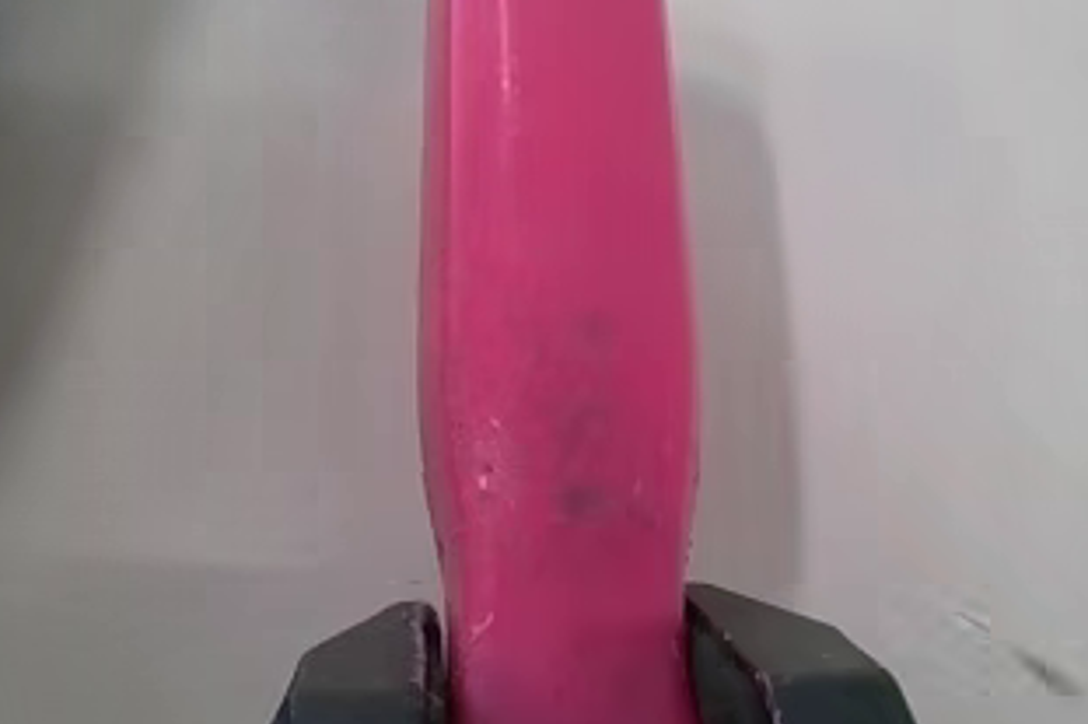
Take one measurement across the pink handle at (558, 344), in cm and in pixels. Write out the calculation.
Physical span ≈ 2.0 cm
Endpoints: (422, 349), (692, 341)
Apparent span = √((692 − 422)² + (349 − 341)²) = 270 px
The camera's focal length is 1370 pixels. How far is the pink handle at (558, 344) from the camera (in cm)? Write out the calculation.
Distance from the camera = focal length × physical span ÷ apparent span = 1370 × 2.0 ÷ 270 = 10.1 cm
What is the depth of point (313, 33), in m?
0.130
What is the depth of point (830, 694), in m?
0.076
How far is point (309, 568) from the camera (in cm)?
10.0
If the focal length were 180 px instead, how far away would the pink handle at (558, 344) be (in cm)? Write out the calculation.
Distance from the camera = focal length × physical span ÷ apparent span = 180 × 2.0 ÷ 270 = 1.3 cm
